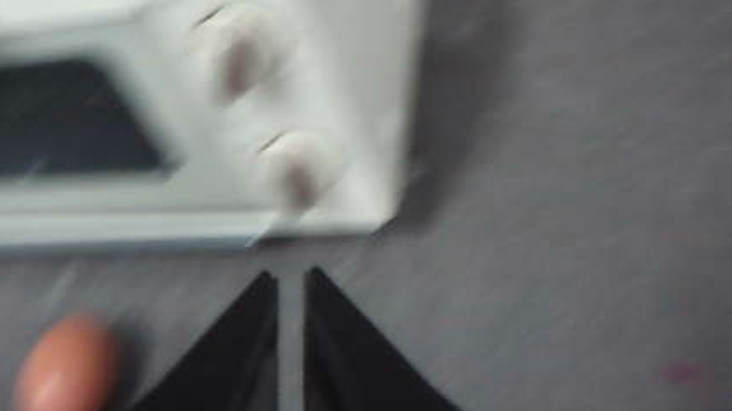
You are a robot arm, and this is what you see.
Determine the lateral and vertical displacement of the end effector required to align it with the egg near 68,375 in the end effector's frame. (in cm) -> In the tool frame, pointing the fingers straight at the egg near 68,375 calls for a shift of 10.4 cm to the left and 18.1 cm down.
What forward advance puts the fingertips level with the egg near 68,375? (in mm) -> It's 195 mm.
